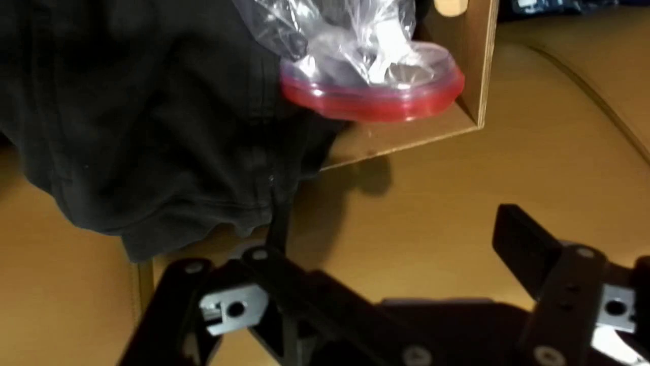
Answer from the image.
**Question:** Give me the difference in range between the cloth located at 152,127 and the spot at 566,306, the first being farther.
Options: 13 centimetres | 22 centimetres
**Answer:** 22 centimetres

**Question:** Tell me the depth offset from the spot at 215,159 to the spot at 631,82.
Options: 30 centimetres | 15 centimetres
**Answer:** 15 centimetres

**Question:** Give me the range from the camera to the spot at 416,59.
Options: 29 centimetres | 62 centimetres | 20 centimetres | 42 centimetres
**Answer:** 29 centimetres

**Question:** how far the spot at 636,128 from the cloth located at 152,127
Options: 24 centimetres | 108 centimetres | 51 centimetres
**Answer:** 51 centimetres

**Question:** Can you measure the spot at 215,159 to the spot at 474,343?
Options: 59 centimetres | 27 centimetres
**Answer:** 27 centimetres

